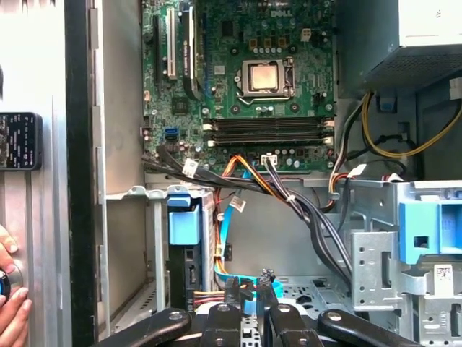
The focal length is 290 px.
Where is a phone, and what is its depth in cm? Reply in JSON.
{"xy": [22, 130], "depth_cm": 38.2}
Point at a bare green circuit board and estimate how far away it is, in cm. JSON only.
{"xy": [238, 71], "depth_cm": 36.3}
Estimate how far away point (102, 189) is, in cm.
22.0
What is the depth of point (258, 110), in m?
0.364
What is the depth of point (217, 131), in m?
0.359
